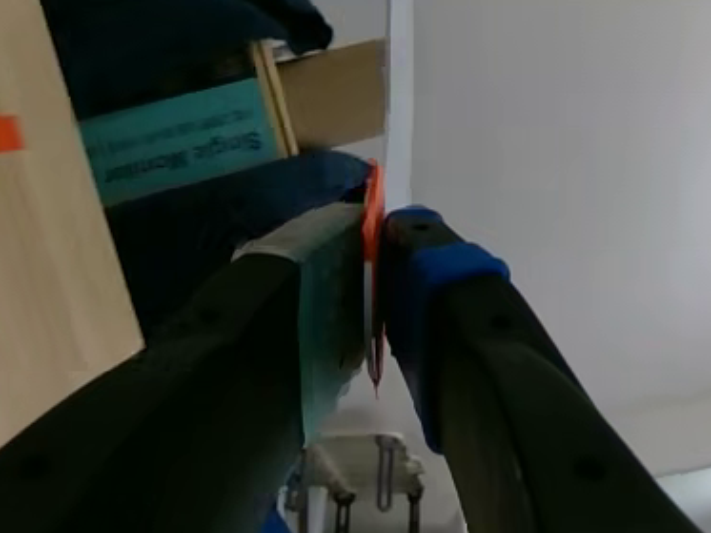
The teal box at 180,143 and the spot at pixel 357,187: which is further from the camera? Reply in plain English.
Answer:
The spot at pixel 357,187.
Would the spot at pixel 452,86 be farther from the viewpoint than the spot at pixel 342,80? Yes or no?
Answer:
Yes
I want the one farther from the camera, the spot at pixel 525,227 or the spot at pixel 115,326. Reply in plain English.
Answer:
The farther one is the spot at pixel 525,227.
The spot at pixel 629,394 and the spot at pixel 553,250: which one is nearer to the camera? Reply in plain English.
Answer:
The spot at pixel 553,250 is nearer the lens.
Distance from the teal box at 180,143 to the spot at pixel 452,86? Reply in plain English.
Answer:
My estimate is 64.8 cm.
